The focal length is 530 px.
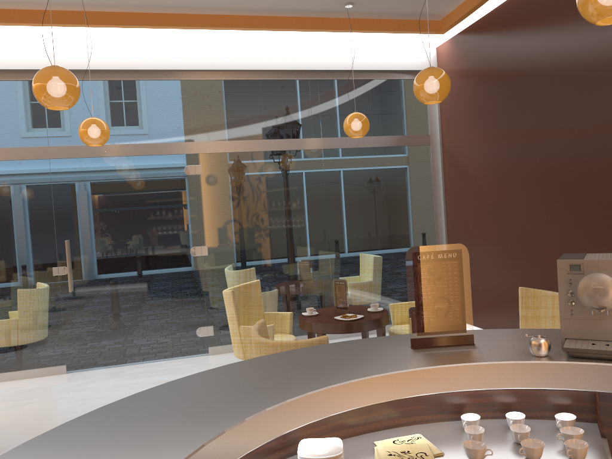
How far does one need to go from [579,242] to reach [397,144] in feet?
9.68

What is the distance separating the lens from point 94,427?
1.53 m

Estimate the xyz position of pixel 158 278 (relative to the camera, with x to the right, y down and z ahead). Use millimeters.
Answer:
(-1791, 597, 6416)

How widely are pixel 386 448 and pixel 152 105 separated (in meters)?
5.48

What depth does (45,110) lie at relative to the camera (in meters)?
6.09

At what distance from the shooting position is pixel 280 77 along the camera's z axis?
6.74 meters

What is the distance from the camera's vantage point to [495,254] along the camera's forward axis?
20.3 ft

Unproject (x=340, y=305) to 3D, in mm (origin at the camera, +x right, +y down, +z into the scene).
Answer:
(337, 748, 5202)

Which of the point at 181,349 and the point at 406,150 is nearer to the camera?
the point at 181,349

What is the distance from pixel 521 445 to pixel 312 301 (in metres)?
5.19

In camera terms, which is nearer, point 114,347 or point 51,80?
point 51,80

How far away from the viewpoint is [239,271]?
666 cm

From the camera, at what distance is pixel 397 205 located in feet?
23.5

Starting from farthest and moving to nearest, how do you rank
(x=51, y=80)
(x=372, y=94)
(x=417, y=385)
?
(x=372, y=94), (x=51, y=80), (x=417, y=385)

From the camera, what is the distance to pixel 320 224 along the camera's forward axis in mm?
6911

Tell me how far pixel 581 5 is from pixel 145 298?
5.38m

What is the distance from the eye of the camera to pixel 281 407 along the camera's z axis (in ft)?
5.35

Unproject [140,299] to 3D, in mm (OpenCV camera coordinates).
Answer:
(-1987, 837, 6372)

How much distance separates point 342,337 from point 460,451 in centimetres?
520

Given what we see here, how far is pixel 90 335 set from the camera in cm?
624

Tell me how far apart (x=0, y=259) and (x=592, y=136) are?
6.18 meters

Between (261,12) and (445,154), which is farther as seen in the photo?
(445,154)

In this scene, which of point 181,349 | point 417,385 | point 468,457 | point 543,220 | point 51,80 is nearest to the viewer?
point 468,457
